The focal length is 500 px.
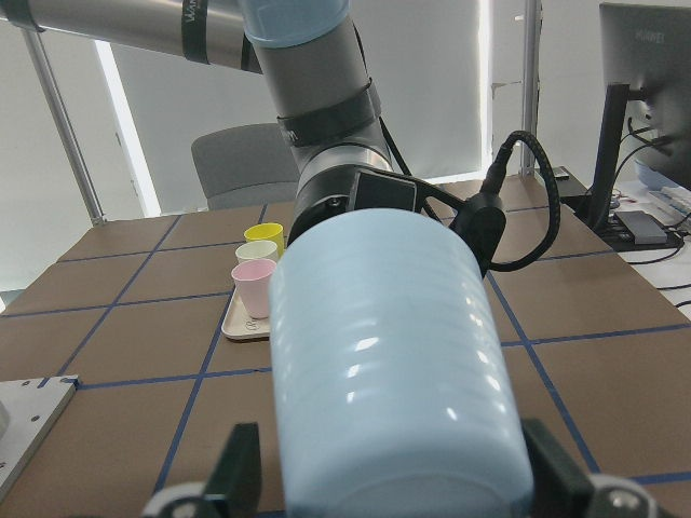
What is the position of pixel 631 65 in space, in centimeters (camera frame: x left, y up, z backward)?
(-59.3, 40.6, -104.7)

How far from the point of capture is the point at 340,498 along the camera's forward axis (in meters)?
0.116

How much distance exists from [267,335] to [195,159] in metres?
1.458

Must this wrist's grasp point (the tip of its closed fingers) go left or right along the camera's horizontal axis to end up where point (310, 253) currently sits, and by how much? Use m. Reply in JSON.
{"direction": "left", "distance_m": 0.024}

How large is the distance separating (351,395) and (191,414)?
0.613m

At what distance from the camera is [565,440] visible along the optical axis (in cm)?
56.2

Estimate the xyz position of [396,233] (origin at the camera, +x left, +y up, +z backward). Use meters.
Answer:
(-0.015, 0.008, -0.157)

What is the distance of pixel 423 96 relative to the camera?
2.450m

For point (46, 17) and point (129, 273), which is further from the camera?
point (129, 273)

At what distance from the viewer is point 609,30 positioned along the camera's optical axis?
111.6 centimetres

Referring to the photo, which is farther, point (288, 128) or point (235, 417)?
point (235, 417)

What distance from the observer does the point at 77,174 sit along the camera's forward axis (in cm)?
131.9

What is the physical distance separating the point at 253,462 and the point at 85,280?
1090 mm

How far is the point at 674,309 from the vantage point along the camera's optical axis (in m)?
0.750

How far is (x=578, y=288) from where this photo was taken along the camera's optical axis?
2.729 feet

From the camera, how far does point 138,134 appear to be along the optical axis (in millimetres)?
2498

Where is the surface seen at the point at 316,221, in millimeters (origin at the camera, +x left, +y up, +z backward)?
(17, 20, -274)

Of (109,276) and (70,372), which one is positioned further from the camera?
(109,276)

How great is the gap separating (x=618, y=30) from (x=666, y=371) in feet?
2.600

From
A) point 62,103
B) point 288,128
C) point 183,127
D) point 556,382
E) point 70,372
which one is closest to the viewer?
point 288,128

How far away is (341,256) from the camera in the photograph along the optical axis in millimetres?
152

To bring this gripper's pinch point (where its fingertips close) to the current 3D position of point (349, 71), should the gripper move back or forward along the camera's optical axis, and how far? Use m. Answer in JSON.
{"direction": "forward", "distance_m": 0.192}

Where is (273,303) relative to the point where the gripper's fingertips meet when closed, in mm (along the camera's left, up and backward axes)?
(37, 42, -10)

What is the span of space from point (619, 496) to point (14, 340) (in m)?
1.033

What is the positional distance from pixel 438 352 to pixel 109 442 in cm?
64.5

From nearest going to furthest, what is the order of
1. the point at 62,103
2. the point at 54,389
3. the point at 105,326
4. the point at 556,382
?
the point at 556,382, the point at 54,389, the point at 105,326, the point at 62,103

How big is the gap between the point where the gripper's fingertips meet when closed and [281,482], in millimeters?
451
